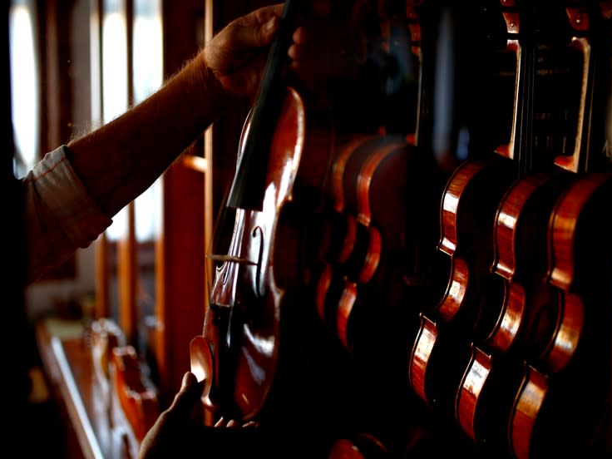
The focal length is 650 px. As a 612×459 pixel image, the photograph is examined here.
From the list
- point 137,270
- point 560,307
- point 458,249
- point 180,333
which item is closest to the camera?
point 560,307

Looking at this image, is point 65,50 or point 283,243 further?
point 65,50

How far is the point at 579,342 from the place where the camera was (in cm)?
61

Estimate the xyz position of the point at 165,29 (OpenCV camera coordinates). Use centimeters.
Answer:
(-31, -44, 144)

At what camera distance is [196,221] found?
1784 millimetres

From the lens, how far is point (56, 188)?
87 centimetres

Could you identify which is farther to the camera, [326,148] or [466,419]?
[326,148]

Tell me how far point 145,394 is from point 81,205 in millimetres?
885

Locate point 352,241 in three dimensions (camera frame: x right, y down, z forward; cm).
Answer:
(7, 2, 97)

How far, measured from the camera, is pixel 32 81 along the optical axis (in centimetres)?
237

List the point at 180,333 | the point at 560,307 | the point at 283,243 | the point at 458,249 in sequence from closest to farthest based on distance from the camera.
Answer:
the point at 560,307 < the point at 458,249 < the point at 283,243 < the point at 180,333

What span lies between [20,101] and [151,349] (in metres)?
1.06

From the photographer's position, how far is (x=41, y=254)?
2.89ft

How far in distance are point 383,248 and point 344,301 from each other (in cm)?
10

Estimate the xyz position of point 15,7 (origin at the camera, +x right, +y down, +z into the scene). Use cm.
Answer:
(-108, -82, 241)

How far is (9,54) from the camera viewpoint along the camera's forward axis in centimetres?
55

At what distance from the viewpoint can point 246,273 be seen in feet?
3.06

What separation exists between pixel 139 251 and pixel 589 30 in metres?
1.65

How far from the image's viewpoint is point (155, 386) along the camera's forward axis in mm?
1885

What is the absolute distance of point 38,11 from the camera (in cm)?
256

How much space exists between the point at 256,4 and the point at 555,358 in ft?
2.04

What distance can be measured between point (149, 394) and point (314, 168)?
0.99 meters

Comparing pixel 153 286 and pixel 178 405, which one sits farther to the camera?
pixel 153 286
